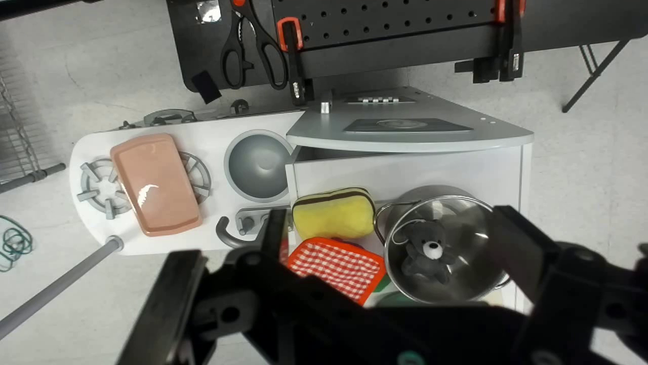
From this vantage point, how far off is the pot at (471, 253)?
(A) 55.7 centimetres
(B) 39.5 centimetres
(B)

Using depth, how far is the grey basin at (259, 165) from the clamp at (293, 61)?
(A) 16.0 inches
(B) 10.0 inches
(A)

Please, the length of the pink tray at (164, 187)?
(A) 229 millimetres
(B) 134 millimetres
(A)

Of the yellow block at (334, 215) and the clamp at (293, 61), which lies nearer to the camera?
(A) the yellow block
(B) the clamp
(A)

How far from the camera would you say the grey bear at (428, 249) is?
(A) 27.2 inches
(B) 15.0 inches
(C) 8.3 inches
(B)

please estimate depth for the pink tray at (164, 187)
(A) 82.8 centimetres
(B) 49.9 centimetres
(A)

